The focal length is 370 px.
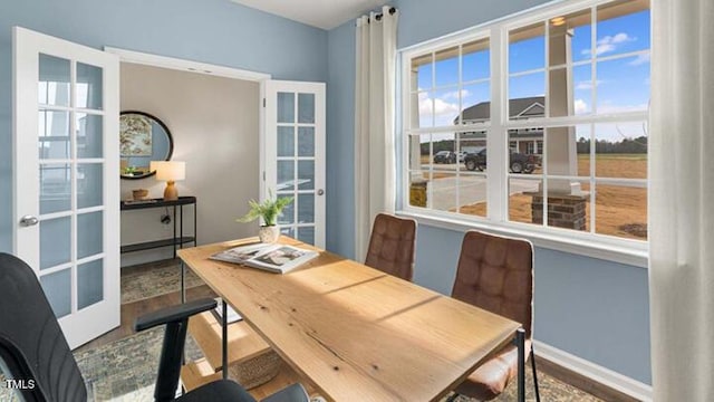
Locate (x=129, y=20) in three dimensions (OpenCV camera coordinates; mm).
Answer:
(-1782, -1414, 2877)

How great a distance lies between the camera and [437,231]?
3072mm

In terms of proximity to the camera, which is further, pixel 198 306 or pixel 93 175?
pixel 93 175

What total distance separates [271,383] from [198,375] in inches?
14.9

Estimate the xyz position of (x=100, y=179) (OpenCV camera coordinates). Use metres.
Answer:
(-1.90, -0.16, 2.73)

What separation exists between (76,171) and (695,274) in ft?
11.9

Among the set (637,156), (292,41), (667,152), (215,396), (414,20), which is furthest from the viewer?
(292,41)

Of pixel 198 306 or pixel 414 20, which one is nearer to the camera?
pixel 198 306

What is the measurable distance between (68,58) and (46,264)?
137 cm

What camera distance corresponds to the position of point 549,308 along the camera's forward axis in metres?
2.38

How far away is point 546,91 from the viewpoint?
246cm

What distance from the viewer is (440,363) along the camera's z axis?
100cm

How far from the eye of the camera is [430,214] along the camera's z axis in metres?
3.22

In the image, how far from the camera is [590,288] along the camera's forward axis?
2188 mm

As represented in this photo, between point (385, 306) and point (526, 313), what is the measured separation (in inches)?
29.1

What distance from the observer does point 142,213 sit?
4.61 meters

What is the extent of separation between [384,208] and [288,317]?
7.24 feet

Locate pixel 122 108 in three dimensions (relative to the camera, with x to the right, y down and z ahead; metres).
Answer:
(-2.80, -1.10, 4.38)

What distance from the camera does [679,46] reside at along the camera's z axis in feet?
5.46

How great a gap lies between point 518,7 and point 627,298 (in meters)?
1.91

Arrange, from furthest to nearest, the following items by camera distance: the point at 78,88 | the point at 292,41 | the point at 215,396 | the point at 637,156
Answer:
the point at 292,41 → the point at 78,88 → the point at 637,156 → the point at 215,396

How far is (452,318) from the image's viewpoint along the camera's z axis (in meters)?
1.28

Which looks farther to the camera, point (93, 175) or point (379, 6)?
point (379, 6)
